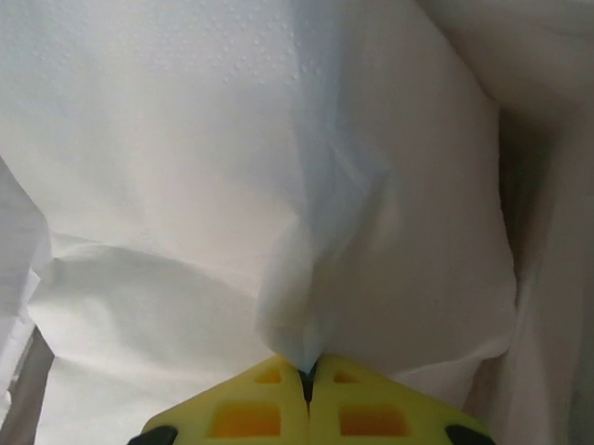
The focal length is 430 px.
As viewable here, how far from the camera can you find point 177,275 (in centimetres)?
12.0

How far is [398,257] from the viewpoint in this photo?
3.85 inches

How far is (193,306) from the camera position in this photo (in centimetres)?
11.7

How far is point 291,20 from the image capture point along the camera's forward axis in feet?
0.26

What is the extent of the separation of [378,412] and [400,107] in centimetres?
6.2

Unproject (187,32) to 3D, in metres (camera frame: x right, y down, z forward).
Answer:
(-0.022, -0.038, 0.085)

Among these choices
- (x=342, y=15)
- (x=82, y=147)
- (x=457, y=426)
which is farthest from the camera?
(x=82, y=147)

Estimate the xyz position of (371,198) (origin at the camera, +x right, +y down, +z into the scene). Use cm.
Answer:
(1.6, -0.5, 9.1)

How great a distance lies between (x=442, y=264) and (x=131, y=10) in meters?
0.09

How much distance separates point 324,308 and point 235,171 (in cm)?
3.6

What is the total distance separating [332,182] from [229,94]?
28 mm

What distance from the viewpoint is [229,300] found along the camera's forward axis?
0.11 metres

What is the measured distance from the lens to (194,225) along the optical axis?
4.34 inches

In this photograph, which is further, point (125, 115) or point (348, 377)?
point (125, 115)

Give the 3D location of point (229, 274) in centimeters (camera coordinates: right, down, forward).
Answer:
(-1.7, 1.4, 11.3)

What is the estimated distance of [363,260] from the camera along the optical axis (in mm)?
94

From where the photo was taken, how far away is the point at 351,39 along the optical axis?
3.33 inches

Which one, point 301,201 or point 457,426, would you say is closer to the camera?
point 457,426

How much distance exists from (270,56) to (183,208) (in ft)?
0.15

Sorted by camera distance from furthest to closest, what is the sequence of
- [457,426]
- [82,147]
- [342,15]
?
[82,147] > [342,15] > [457,426]

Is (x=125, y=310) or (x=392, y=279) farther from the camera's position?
(x=125, y=310)

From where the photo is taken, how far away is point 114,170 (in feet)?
0.36

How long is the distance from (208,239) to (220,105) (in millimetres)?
36
